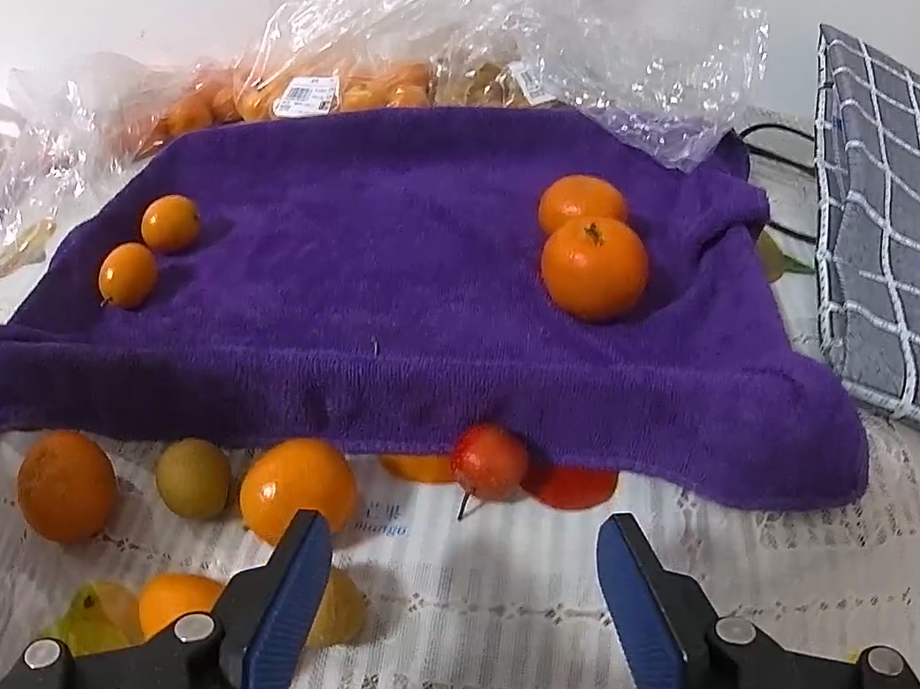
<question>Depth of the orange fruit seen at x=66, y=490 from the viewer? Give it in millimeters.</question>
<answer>148</answer>
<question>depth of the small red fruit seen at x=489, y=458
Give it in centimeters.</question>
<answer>16.0</answer>
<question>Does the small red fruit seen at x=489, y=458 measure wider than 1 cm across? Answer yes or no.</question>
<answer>Yes</answer>
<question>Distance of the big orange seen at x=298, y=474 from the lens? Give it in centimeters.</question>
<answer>14.9</answer>
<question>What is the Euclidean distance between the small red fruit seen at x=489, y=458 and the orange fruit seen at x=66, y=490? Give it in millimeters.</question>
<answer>144</answer>
